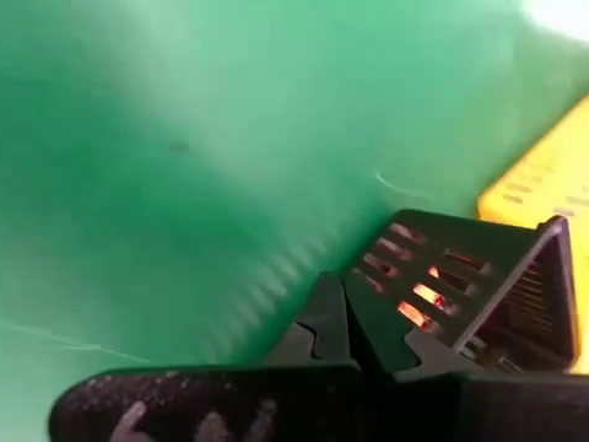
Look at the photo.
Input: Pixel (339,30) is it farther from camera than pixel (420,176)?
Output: no
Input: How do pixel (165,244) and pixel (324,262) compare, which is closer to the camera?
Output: pixel (165,244)
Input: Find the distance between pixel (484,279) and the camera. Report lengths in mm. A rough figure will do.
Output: 99 mm
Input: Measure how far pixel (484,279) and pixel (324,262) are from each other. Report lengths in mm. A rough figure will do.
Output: 50 mm
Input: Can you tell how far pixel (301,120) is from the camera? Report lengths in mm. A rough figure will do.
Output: 105 mm
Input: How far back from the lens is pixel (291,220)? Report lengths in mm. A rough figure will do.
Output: 117 mm
